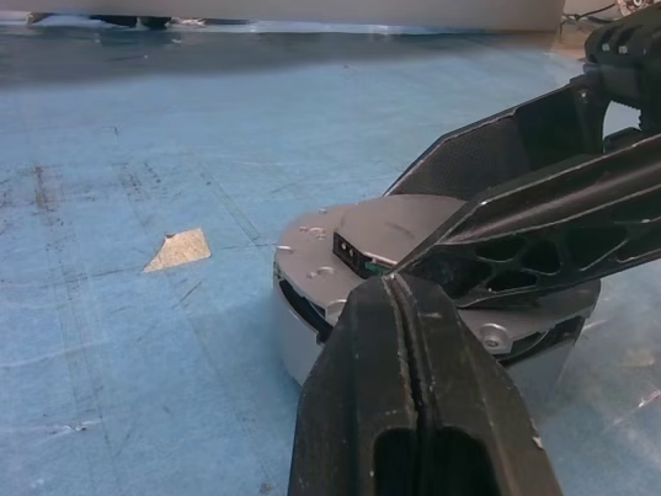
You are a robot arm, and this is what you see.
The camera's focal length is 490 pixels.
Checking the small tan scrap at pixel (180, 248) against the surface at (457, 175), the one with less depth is the surface at (457, 175).
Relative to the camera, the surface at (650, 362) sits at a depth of 16 cm.
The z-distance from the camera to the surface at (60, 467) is 12 cm.
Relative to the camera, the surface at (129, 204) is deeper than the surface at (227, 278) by 5 cm.
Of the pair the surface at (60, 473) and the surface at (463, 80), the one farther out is the surface at (463, 80).
